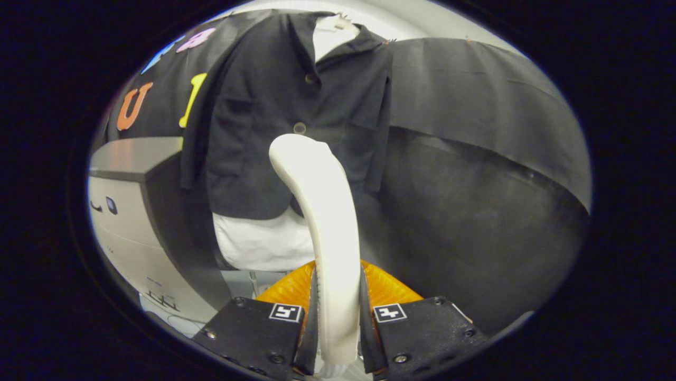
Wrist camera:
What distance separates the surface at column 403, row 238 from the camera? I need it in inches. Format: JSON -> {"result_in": 19.2}
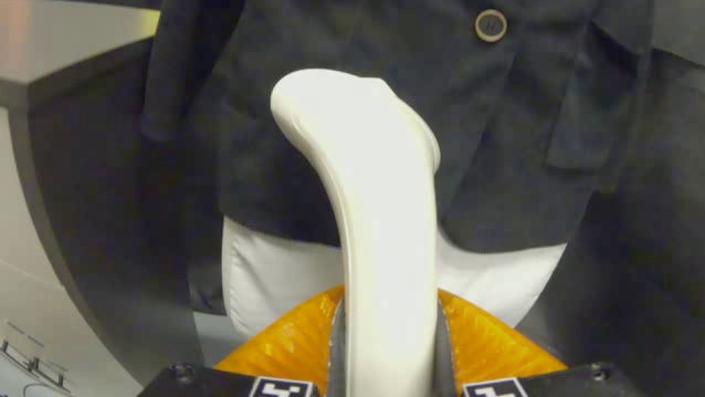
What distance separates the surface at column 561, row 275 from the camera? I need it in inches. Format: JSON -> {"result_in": 25.7}
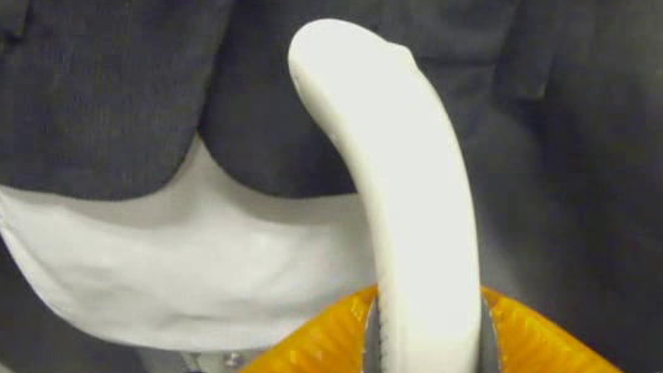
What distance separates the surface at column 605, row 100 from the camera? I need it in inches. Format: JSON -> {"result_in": 12.6}
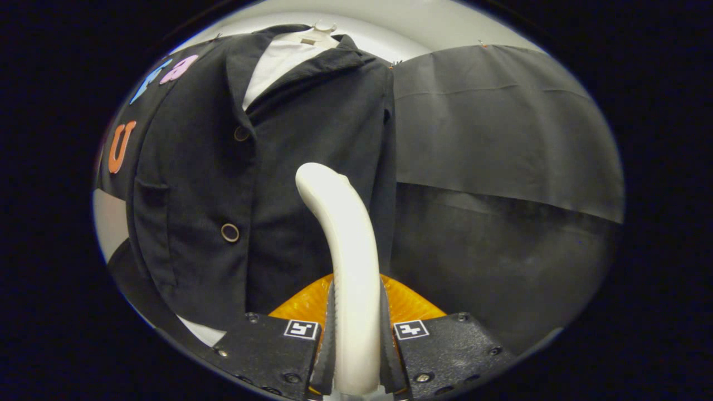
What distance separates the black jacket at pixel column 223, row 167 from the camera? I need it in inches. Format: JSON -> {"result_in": 6.1}
